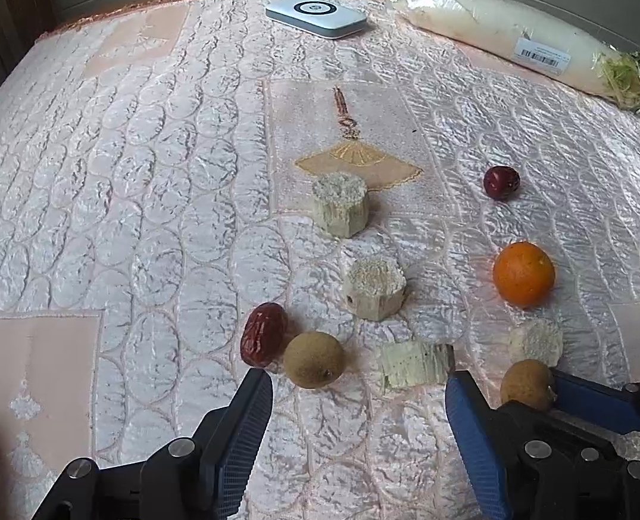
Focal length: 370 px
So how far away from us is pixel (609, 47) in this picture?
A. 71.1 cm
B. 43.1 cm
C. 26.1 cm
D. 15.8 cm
C. 26.1 cm
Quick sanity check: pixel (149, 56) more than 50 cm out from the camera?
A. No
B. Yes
A. No
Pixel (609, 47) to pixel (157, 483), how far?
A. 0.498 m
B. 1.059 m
A. 0.498 m
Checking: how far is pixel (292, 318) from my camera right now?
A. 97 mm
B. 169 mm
B. 169 mm
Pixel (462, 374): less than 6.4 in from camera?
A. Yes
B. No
A. Yes
